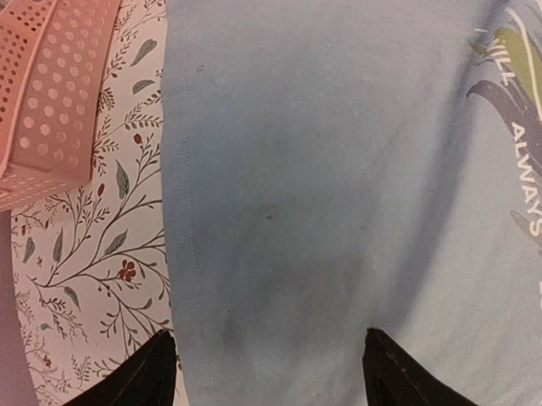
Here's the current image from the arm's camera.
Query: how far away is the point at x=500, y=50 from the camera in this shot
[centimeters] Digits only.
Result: 13.5
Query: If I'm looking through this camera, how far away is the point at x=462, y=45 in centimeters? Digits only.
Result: 14.3
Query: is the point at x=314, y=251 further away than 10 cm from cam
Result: yep
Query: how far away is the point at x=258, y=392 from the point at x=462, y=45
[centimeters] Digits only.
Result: 25.6
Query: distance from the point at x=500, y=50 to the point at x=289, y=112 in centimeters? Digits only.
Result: 15.9
